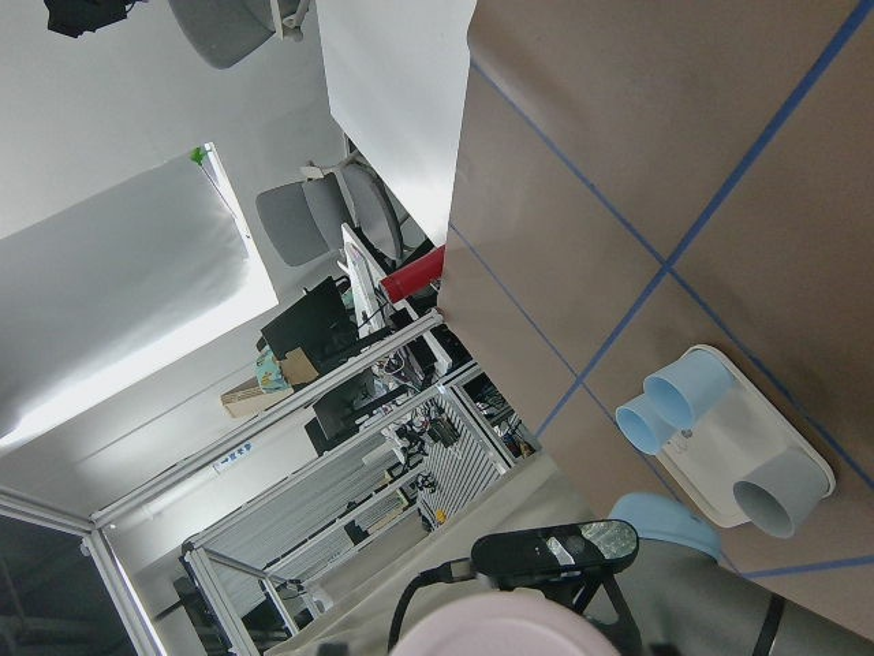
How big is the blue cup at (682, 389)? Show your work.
True size ≈ 9.5 cm
Endpoints: (658, 411), (717, 359)
Apparent size = √((717 - 658)² + (411 - 359)²) = 79 px
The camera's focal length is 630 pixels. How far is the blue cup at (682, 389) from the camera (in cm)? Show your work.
Depth = focal length × true size / apparent size = 630 × 9.5 / 79 = 75.8 cm
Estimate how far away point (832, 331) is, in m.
0.603
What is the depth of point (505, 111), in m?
0.878
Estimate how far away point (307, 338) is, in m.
2.347
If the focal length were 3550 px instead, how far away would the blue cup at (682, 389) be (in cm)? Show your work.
Depth = focal length × true size / apparent size = 3550 × 9.5 / 79 = 426.9 cm
